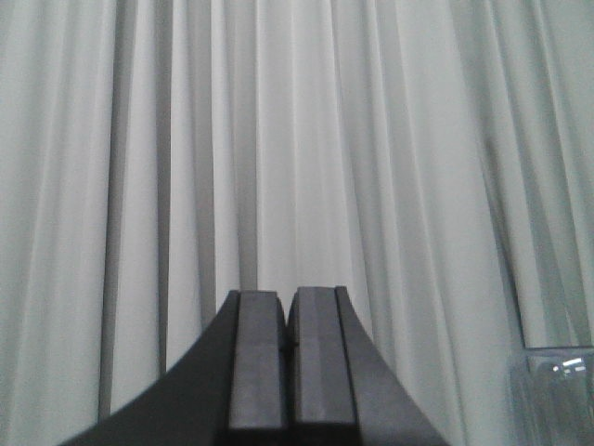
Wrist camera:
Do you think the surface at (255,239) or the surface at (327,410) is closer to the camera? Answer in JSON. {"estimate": "surface at (327,410)"}
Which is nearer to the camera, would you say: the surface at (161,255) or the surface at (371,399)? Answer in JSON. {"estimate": "surface at (371,399)"}
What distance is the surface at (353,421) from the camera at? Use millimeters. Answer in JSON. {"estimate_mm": 70}
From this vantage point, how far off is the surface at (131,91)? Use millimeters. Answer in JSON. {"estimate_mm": 968}
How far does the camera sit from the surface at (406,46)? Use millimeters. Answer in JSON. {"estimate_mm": 1047}
